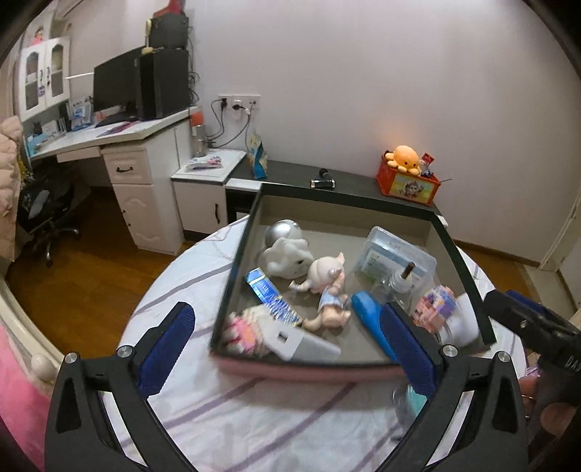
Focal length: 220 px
Is the surface at [244, 162] more in the foreground than the surface at [287, 192]? Reply YES or NO.
NO
Quick one: depth of the surface at [398, 124]?
about 1031 millimeters
Given 2000 millimeters, is the surface at [187, 192] nearer the camera than that? Reply YES or NO.
YES
Quick check: how far is the surface at [380, 348] from the surface at [244, 162]?
about 1193 millimeters
